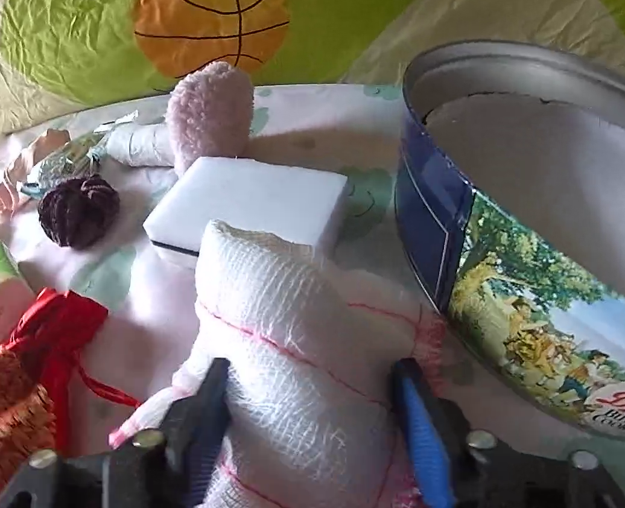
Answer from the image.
[request] Okay, point (404, 457) versus point (438, 323): which one's closer to the camera?
[reply] point (404, 457)
[request] How much is the distance from point (40, 147) to point (406, 41)? Measure in cm.
[reply] 34.3
[request] What is the depth value of point (612, 229)? Measure in cm.
[reply] 16.5
[request] i need the depth for point (247, 60)
Measure in cm.
[reply] 30.6
[request] Which of the two, point (464, 438) or point (40, 147), is further from the camera?
[reply] point (40, 147)
